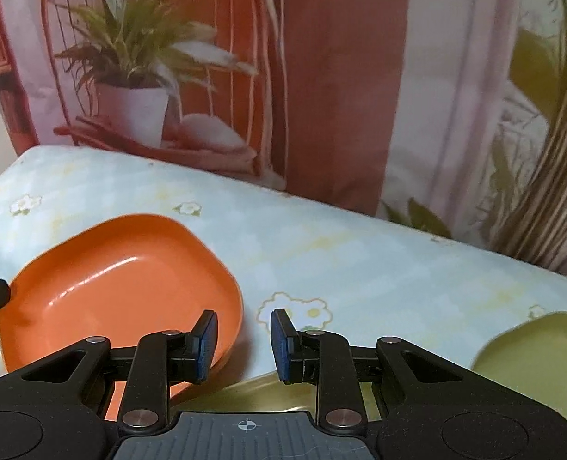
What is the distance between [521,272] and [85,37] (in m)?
0.580

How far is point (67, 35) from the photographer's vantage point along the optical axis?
37.3 centimetres

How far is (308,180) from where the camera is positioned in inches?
15.39

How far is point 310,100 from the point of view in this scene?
325 millimetres

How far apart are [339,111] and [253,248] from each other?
16.2 cm

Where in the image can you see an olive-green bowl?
(559, 357)

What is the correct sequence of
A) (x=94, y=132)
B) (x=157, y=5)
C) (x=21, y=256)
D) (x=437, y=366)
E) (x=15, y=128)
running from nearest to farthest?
1. (x=437, y=366)
2. (x=21, y=256)
3. (x=157, y=5)
4. (x=94, y=132)
5. (x=15, y=128)

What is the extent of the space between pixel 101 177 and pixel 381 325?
1.029ft

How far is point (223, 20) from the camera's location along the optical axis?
0.295m

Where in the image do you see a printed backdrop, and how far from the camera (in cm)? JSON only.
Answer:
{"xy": [328, 52], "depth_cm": 28.2}

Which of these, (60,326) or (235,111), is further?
(235,111)

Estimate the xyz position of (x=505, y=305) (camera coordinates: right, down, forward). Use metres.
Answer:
(0.171, 0.056, 0.220)

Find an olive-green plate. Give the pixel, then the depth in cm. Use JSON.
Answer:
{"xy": [259, 394], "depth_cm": 14.8}

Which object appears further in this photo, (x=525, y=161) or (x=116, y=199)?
(x=116, y=199)

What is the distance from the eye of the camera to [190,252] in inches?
8.63

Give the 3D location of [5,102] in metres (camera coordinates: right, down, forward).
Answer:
(-0.601, -0.290, 0.538)

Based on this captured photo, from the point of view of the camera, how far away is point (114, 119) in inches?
17.36

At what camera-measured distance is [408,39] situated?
0.244 m

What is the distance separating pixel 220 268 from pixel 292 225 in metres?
0.110

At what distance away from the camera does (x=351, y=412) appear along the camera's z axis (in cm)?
5.8
